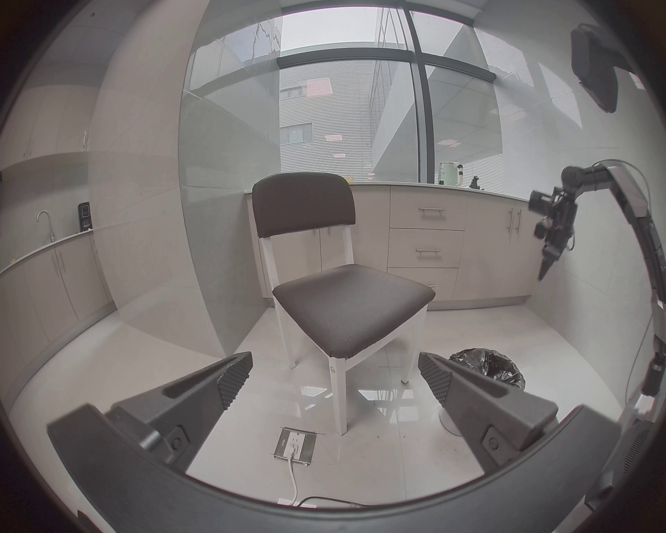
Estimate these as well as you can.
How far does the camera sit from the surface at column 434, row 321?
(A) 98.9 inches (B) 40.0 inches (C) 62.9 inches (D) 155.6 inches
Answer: B
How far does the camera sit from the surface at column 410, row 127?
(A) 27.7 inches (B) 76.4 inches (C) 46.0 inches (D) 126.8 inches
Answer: C
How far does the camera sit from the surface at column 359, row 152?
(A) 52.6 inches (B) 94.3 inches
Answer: A
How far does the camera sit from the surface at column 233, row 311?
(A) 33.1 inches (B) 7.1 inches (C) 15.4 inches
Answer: A
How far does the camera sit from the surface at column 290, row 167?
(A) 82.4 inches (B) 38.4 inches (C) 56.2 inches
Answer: C
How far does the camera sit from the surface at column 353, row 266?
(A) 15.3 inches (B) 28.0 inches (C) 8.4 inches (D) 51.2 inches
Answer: B
